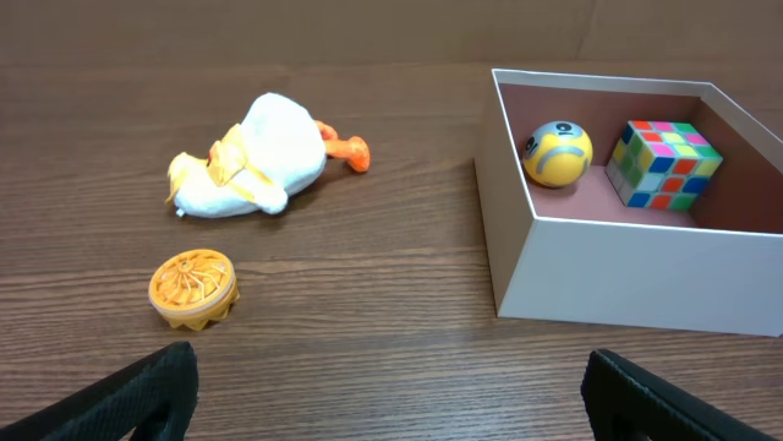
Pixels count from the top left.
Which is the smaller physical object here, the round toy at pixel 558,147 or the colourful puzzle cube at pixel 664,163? round toy
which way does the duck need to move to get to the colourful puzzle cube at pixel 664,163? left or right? right
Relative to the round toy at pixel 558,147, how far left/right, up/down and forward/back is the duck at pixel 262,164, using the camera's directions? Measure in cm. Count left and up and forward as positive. [+23.9, -1.9, -3.1]
